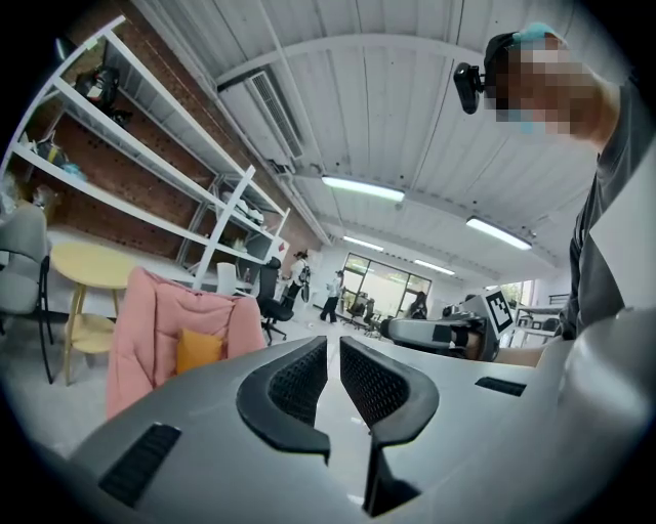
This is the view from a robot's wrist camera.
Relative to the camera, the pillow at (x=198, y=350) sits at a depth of 45.0 cm.
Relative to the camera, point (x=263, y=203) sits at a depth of 219.0 cm.
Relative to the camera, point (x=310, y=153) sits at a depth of 219.8 cm.
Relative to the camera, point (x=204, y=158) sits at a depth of 129.6 cm.
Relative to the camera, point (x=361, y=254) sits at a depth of 553.4 cm.
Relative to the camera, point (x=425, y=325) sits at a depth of 15.7 cm.
